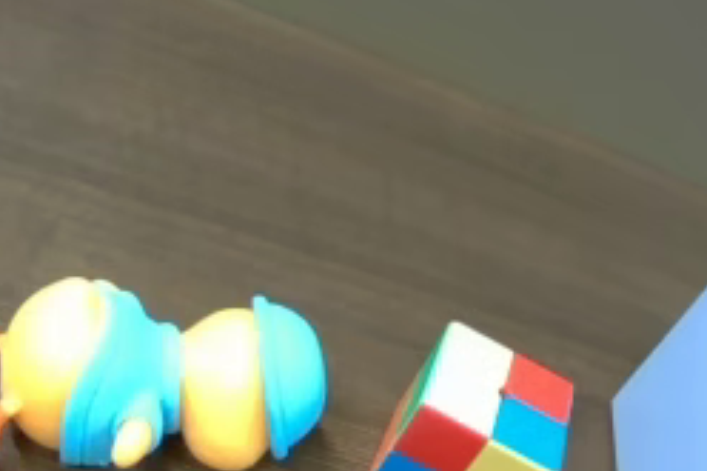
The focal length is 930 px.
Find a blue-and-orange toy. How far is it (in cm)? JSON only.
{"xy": [118, 381], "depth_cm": 27.0}
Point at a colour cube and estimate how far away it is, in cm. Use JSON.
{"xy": [474, 443], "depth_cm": 29.5}
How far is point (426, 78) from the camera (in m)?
0.612
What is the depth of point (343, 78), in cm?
56.8
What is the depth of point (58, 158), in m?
0.406
